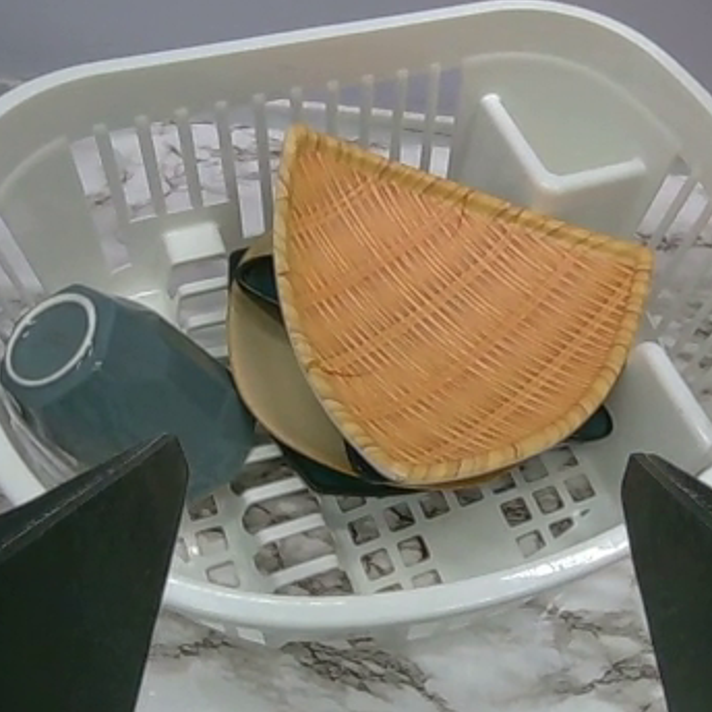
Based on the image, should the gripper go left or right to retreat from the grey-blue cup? right
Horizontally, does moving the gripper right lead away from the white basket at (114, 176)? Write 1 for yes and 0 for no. 1
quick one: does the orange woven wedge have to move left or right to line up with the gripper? left
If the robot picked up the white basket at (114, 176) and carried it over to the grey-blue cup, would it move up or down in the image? down
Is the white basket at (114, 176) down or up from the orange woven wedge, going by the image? up
